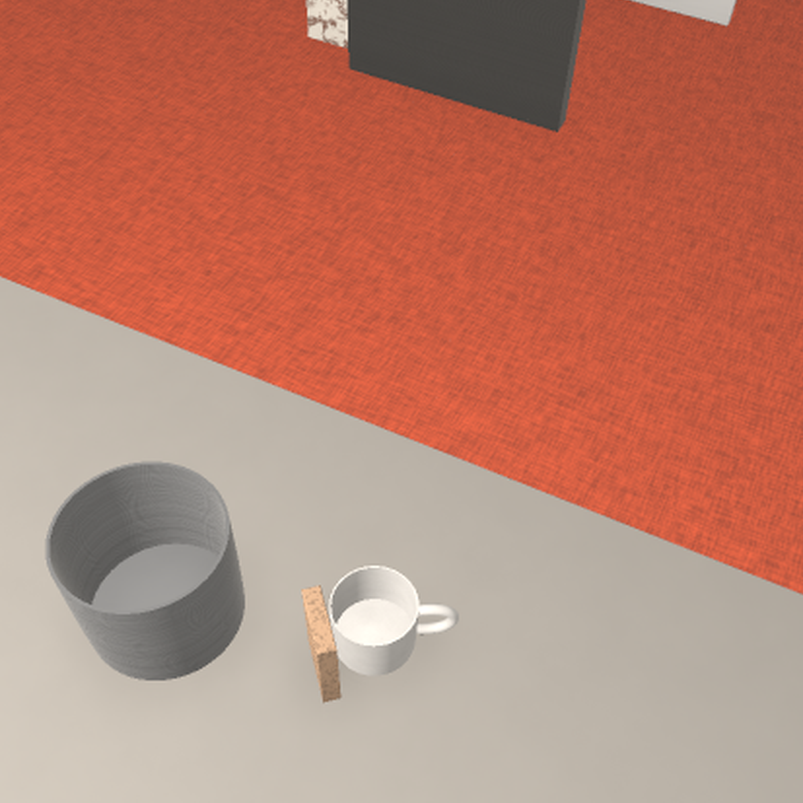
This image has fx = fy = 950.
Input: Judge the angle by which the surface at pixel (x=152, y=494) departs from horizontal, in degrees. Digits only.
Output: 90
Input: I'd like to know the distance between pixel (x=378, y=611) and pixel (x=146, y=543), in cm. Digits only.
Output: 23.6
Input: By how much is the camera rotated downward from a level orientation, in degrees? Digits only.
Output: 50
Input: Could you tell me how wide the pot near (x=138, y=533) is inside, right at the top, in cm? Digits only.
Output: 14.3
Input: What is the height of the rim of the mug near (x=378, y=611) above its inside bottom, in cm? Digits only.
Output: 5.6
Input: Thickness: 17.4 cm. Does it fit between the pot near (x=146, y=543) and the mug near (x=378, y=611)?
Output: nope
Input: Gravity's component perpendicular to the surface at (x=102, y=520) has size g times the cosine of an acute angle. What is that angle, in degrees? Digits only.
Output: 90
